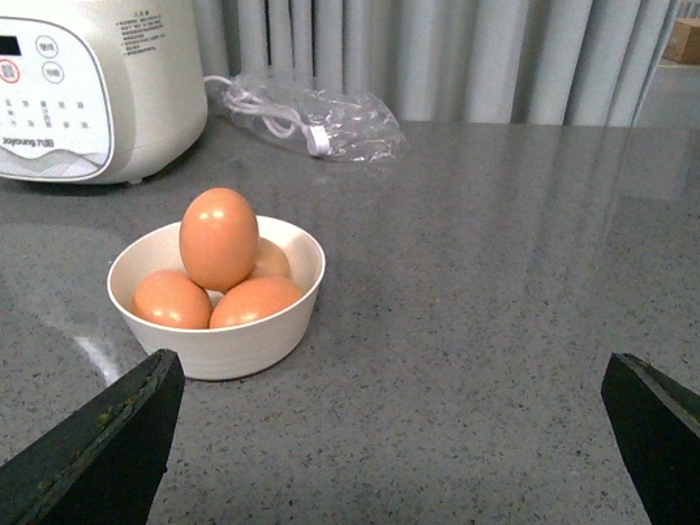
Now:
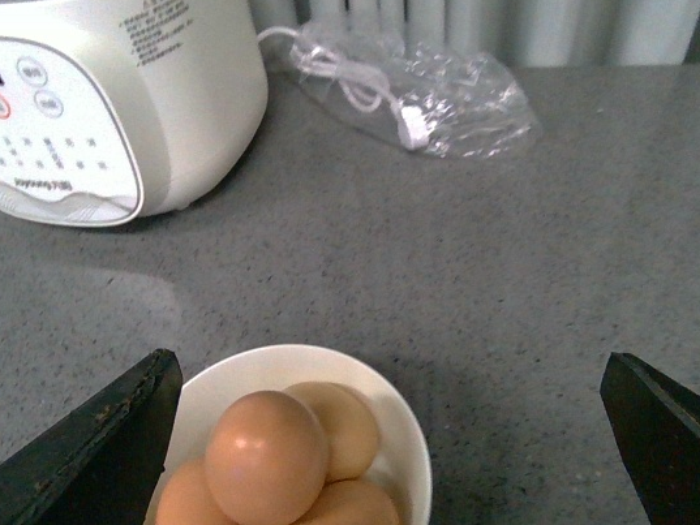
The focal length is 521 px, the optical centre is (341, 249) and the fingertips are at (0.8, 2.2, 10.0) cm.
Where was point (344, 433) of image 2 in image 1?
[267, 257]
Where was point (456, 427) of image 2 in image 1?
[345, 284]
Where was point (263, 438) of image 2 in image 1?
[220, 211]
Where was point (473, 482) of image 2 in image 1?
[356, 308]
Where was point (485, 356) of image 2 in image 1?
[366, 252]
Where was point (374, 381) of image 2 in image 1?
[291, 231]
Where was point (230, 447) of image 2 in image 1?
[197, 220]
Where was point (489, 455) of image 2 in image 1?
[367, 295]
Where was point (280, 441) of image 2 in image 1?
[230, 214]
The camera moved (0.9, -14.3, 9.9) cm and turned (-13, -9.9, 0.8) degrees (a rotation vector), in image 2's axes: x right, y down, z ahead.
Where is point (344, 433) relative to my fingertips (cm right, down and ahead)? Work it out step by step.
Same point in image 1: (267, 257)
Lens distortion: small
Without the rotation = (267, 257) rotated by (13, 9.9, -0.8) degrees = (357, 138)
Shift in y = 138 - 433 = -295 px
Pixels from centre = 138 - 249 = -111 px
Depth = (focal length * move down - pixels from centre * move ahead) / shift = (521 * (-14.3) - (-111) * 9.9) / (-295) = (-7450.3 - (-1098.9)) / (-295) = -6351.4 / (-295) = 21.5 cm
Right of the camera = (x - centre x) * depth / focal length = (344 - 341) * 21.5 / 521 = 0.1 cm
Down from the camera = (y - centre y) * depth / focal length = (433 - 249) * 21.5 / 521 = 7.6 cm
From the fingertips = (right, down, depth) - fingertips = (0.1, 7.6, 21.5) - (0.8, 2.2, 10.0) = (-0.7, 5.4, 11.5) cm
Between the fingers? no
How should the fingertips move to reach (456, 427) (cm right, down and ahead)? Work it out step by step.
Same point in image 1: (345, 284)
Lens distortion: small
Without the rotation = (345, 284) rotated by (13, 9.9, -0.8) degrees = (437, 164)
Shift in y = 164 - 427 = -263 px
Pixels from centre = 164 - 249 = -85 px
Depth = (focal length * move down - pixels from centre * move ahead) / shift = (521 * (-14.3) - (-85) * 9.9) / (-263) = (-7450.3 - (-841.5)) / (-263) = -6608.8 / (-263) = 25.1 cm
Right of the camera = (x - centre x) * depth / focal length = (456 - 341) * 25.1 / 521 = 5.5 cm
Down from the camera = (y - centre y) * depth / focal length = (427 - 249) * 25.1 / 521 = 8.6 cm
From the fingertips = (right, down, depth) - fingertips = (5.5, 8.6, 25.1) - (0.8, 2.2, 10.0) = (4.7, 6.4, 15.1) cm
Between the fingers? no
